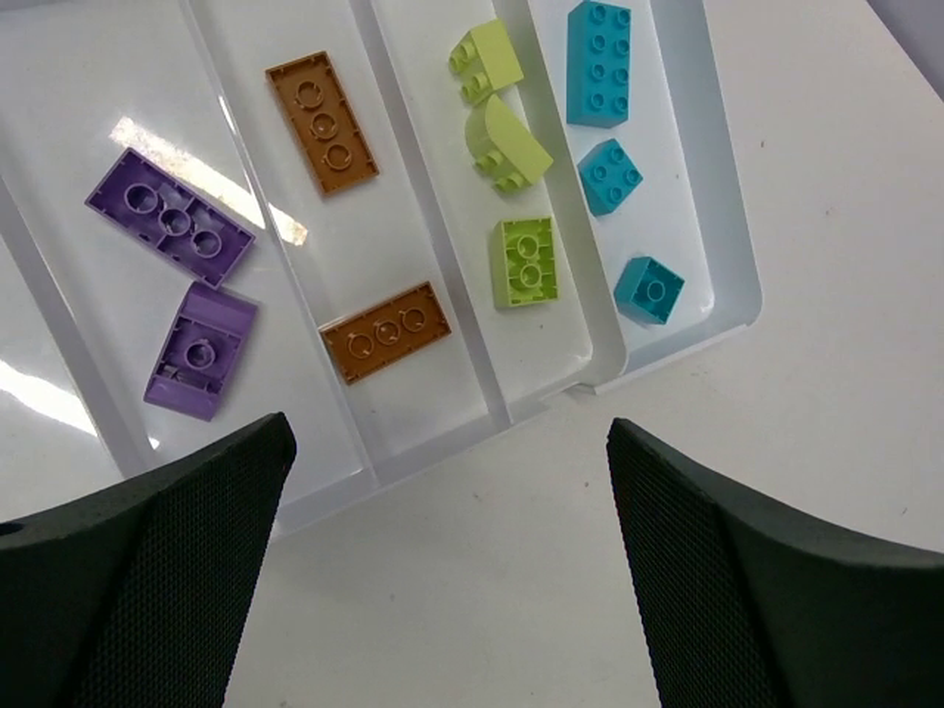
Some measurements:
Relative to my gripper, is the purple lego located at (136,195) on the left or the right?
Left
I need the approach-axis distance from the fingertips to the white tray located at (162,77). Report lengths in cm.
19.2 centimeters
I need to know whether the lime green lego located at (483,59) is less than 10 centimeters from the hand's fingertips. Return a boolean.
False
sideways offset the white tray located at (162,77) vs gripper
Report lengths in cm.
Left 14.2 centimeters
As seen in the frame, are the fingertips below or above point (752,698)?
Above
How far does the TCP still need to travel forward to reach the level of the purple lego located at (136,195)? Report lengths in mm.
135 millimeters
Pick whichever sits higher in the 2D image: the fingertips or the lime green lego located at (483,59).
The lime green lego located at (483,59)
